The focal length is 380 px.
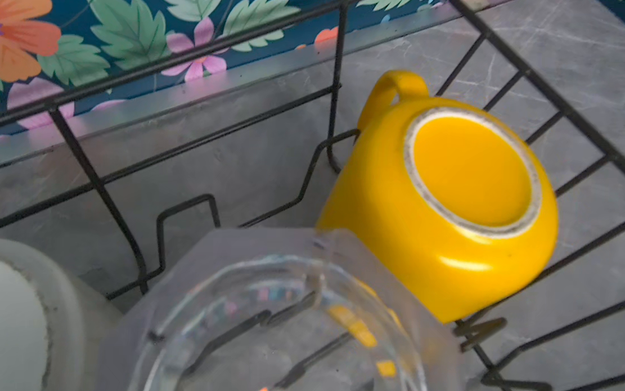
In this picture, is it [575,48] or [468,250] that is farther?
[575,48]

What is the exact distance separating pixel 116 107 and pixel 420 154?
9.96 inches

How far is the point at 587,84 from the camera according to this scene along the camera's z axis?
1.202 ft

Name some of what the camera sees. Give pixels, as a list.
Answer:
- clear glass (271, 350)

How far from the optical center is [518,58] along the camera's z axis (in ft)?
0.620

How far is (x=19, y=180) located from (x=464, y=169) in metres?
0.267

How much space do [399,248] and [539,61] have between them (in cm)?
32.8

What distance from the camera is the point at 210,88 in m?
0.312

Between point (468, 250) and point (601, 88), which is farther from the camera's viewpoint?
point (601, 88)

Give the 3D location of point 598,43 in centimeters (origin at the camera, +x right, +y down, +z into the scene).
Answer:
(28.7, -14.5, 39.6)

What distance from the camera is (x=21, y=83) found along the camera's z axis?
24.0 cm

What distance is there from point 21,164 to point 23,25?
0.281 ft

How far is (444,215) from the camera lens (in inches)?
5.14

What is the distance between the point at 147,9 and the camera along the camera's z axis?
246 mm

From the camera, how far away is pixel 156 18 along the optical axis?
255mm

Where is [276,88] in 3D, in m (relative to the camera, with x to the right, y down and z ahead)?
(-0.031, -0.082, 0.302)

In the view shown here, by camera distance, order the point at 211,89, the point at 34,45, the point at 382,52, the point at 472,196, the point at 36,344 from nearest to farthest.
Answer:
the point at 36,344, the point at 472,196, the point at 34,45, the point at 211,89, the point at 382,52

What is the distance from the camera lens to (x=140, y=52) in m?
0.269
